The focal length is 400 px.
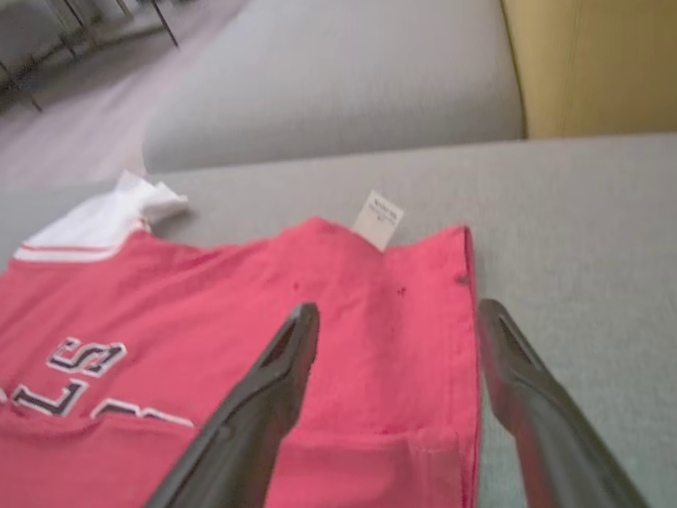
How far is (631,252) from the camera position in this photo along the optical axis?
0.695 feet

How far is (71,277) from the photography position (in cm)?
33.7

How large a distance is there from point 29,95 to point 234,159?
2298 millimetres

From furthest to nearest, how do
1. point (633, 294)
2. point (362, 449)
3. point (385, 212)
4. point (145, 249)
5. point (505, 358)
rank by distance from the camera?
point (145, 249), point (385, 212), point (633, 294), point (362, 449), point (505, 358)

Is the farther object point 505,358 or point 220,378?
point 220,378

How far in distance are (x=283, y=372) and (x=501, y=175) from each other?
0.265 m

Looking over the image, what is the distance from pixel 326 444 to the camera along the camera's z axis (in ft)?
0.533

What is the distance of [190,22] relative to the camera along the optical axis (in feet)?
8.136

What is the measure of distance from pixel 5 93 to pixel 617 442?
3.179 m

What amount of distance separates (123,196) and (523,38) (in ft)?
1.616

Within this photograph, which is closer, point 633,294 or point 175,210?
point 633,294

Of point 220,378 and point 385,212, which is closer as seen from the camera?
point 220,378

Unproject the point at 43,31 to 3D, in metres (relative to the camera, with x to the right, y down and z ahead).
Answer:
(-1.628, -1.231, 2.444)

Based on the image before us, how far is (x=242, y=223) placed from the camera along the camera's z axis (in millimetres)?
334

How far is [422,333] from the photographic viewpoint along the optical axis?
8.21 inches

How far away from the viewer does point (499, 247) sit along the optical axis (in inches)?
9.46

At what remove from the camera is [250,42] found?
69.9 centimetres

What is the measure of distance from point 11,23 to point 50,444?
285.3cm

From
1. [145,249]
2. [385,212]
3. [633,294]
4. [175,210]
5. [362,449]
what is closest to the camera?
[362,449]

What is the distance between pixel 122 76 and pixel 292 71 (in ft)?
6.162

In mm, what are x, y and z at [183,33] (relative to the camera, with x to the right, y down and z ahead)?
(-831, -1194, 2344)

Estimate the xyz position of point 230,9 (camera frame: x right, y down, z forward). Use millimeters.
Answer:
(-613, -1404, 2458)

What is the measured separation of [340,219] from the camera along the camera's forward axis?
30.2cm
